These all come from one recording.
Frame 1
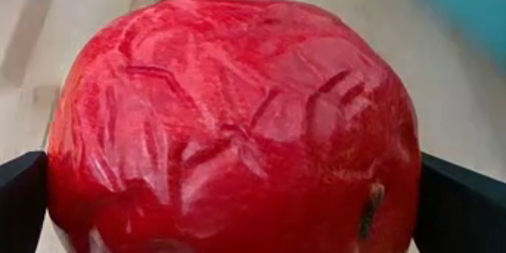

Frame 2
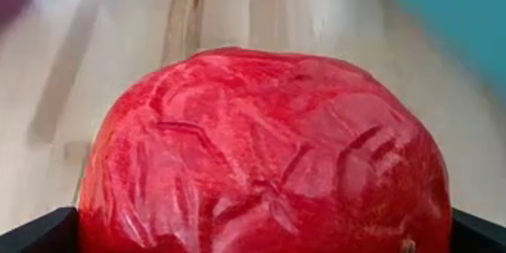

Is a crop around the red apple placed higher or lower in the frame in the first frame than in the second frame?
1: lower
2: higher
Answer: 2
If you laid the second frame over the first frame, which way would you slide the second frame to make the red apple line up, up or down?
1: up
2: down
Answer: 1
